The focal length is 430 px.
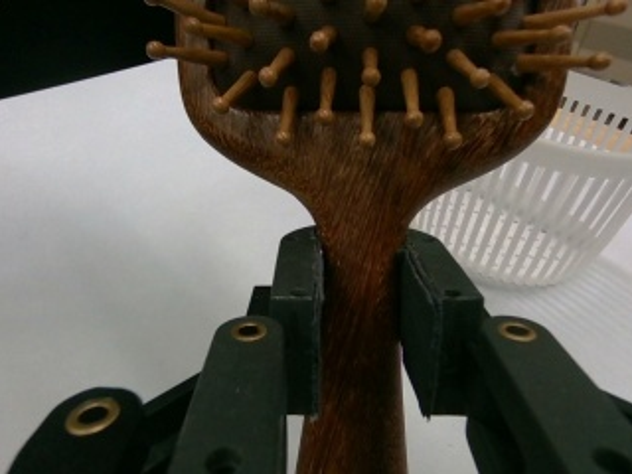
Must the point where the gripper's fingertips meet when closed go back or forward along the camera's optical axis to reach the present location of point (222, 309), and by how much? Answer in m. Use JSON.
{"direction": "forward", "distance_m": 0.118}

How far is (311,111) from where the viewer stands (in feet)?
0.282

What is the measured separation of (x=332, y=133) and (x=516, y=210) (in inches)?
6.26

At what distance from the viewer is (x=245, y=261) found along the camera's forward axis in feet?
0.845

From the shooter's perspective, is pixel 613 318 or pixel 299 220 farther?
pixel 299 220

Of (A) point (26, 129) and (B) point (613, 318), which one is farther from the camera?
(A) point (26, 129)

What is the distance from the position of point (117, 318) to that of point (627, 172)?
253 mm

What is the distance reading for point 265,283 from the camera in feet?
0.802

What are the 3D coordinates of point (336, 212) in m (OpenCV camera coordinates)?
(0.004, -0.005, 0.087)

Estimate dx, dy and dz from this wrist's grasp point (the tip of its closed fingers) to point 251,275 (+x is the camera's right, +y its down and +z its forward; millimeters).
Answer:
(-47, 16, 137)

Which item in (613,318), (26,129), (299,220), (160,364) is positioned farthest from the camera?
(26,129)

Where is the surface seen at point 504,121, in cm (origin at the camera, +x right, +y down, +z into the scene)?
(3.7, -2.3, 8.4)

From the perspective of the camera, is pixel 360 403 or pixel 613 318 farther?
pixel 613 318

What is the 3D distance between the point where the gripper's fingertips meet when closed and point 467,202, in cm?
13.8

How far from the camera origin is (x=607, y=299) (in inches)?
9.50

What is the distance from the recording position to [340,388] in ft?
0.283

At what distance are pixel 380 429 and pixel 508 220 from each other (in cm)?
16.2

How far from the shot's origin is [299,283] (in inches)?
3.01

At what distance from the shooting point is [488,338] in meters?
0.066

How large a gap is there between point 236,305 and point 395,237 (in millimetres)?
161

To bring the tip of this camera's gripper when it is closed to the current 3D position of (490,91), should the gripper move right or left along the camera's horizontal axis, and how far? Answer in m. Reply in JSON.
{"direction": "right", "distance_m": 0.024}

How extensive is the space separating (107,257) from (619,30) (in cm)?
141.7

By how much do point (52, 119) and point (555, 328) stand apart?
422 mm

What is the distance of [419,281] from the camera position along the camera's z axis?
79mm

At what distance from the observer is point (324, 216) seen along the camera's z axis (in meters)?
0.088

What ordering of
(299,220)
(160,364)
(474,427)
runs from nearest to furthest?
(474,427)
(160,364)
(299,220)

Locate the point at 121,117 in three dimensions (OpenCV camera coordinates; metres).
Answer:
(-0.175, -0.108, 0.386)
